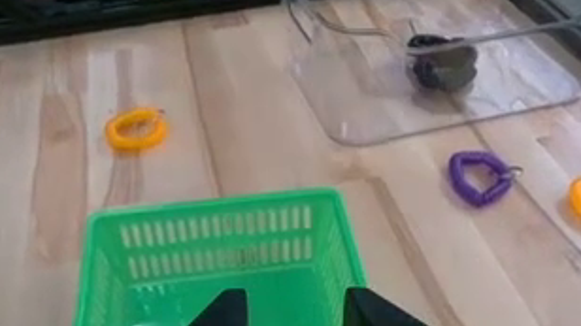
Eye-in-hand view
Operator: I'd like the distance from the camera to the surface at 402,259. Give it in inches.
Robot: I'd say 16.0 in.
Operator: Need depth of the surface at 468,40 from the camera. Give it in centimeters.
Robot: That's 46.3 cm.
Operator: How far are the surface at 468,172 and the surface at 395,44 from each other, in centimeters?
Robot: Estimated: 11.1 cm.
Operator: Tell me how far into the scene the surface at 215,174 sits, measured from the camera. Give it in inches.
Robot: I'd estimate 18.7 in.
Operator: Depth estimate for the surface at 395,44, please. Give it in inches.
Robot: Around 17.9 in.
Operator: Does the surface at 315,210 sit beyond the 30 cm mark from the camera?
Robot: Yes
